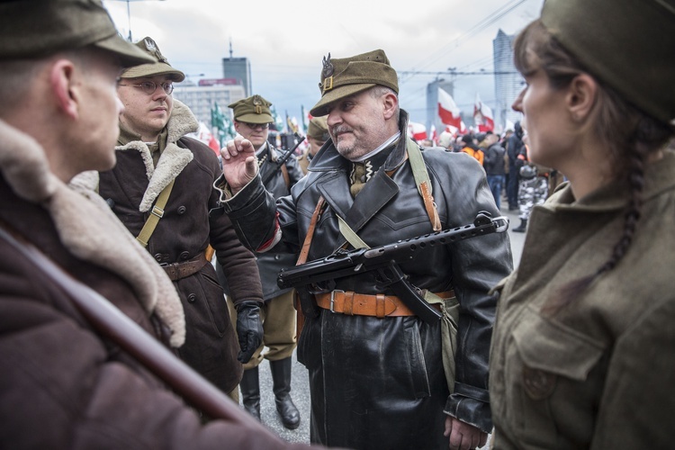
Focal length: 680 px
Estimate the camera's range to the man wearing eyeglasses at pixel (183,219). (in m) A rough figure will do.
2.2 metres

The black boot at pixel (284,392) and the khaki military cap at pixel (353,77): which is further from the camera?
The black boot

